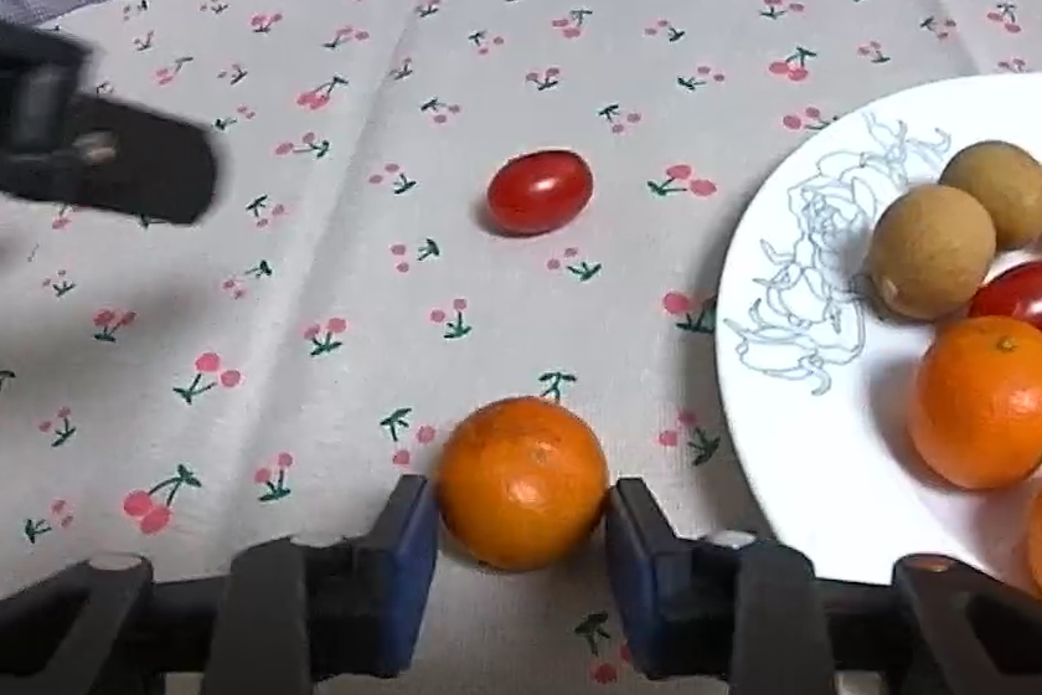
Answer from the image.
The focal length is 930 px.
**Question:** What's the depth to the worktop at (282, 8)? Spell it out.
**Answer:** Thirty-five centimetres.

**Question:** If you measured from the camera, would the white plate at (790, 243) or the loose tangerine at (520, 498) be closer?
**Answer:** The loose tangerine.

**Question:** Ignore everything else; how wide is the loose cherry tomato at (538, 190)? Spell it out.
**Answer:** Three centimetres.

**Question:** distance from camera to the loose cherry tomato at (538, 190)? Spell it out.
**Answer:** Twenty-three centimetres.

